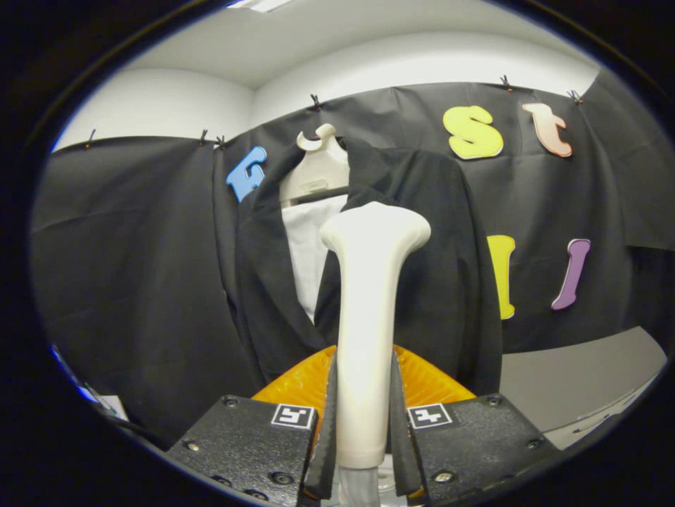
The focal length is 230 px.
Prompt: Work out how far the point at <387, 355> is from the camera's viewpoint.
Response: Somewhere near 108 mm.

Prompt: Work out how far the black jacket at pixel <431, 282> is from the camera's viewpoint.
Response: Somewhere near 249 mm.

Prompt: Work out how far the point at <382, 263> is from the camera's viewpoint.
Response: Somewhere near 135 mm.

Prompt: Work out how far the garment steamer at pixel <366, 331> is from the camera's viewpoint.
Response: Somewhere near 115 mm.

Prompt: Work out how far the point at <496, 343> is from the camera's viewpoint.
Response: Somewhere near 225 mm.

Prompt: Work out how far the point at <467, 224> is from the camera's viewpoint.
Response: Somewhere near 243 mm.

